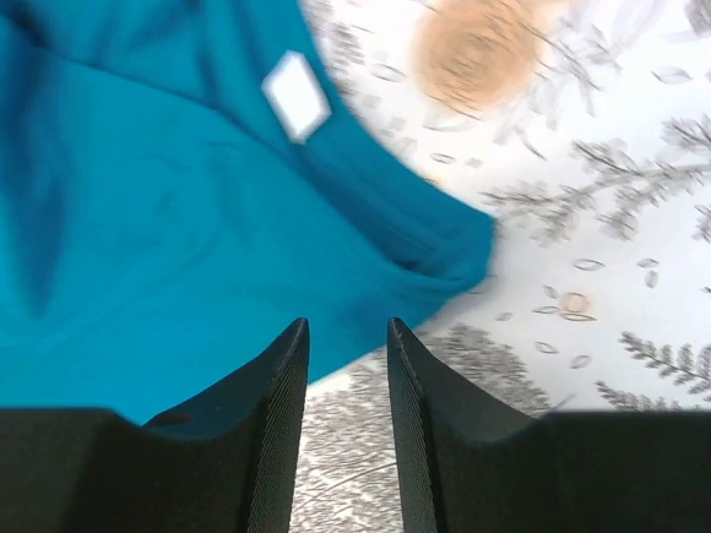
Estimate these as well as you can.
The spot at column 662, row 381 appears at a camera distance of 0.162 m.
The scene depth at the spot at column 509, row 98 is 0.161 m.
Seen from the camera, the spot at column 399, row 134 lies at a depth of 0.175 m.
From the spot at column 337, row 21 to the spot at column 662, row 381 it is 0.170 m.
From the lens, the spot at column 560, row 322 is about 0.169 m away.
The spot at column 663, row 159 appears at a camera distance of 0.149 m.
